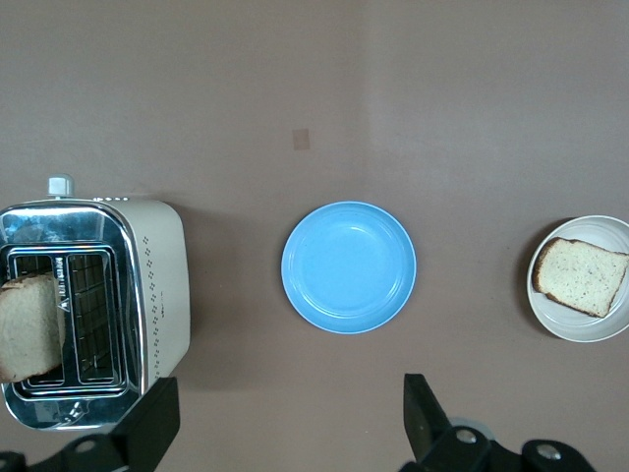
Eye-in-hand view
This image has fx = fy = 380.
Question: For a grab at the centre of this view, which way should the robot correct to get the toaster, left or right?
a: right
b: left
Answer: b

Question: If you had to point to where the toaster isn't, would you point left or right of centre?
a: left
b: right
Answer: b

